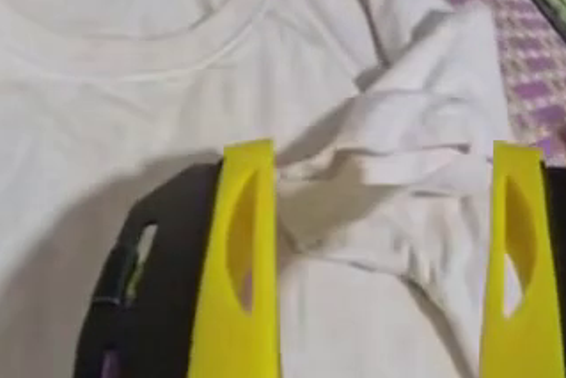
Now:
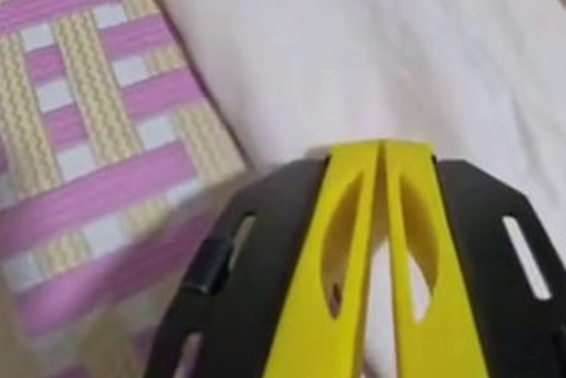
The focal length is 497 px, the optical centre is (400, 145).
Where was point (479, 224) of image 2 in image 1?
moved
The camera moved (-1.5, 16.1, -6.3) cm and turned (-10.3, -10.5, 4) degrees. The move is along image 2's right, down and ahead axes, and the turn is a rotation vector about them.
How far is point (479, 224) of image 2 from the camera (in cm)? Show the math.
Same point in image 1: it moved, so can't triangulate
Depth ≈ 9.7 cm
